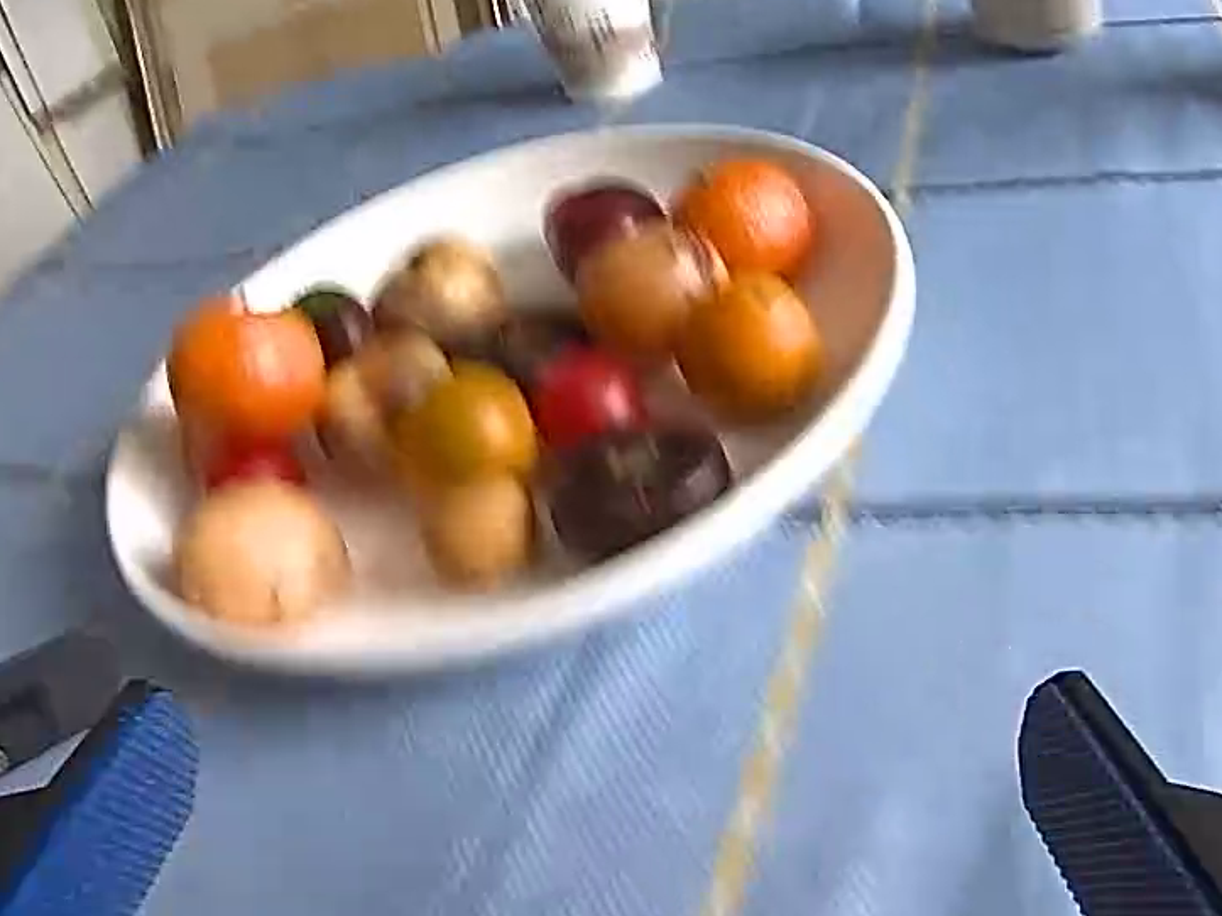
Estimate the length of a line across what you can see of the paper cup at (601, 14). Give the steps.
Actual size ≈ 6.3 cm
Edges: (532, 27), (652, 6)
Apparent size = √((652 - 532)² + (27 - 6)²) = 122 px
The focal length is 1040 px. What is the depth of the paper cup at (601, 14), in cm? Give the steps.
Depth = focal length × actual size / apparent size = 1040 × 6.3 / 122 = 53.7 cm
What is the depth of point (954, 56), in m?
0.462
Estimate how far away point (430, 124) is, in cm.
59.1
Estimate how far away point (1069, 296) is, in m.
0.300
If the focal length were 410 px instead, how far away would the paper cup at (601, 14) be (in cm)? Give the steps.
Depth = focal length × actual size / apparent size = 410 × 6.3 / 122 = 21.2 cm
